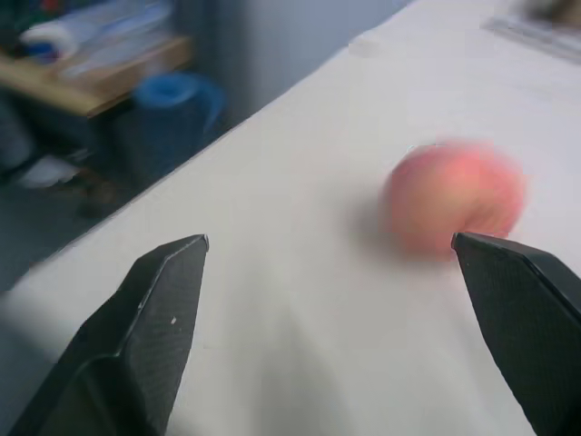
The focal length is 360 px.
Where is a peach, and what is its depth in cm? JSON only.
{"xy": [455, 195], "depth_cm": 17.0}
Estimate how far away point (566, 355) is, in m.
0.062
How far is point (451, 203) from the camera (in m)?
0.170
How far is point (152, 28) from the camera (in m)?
0.869
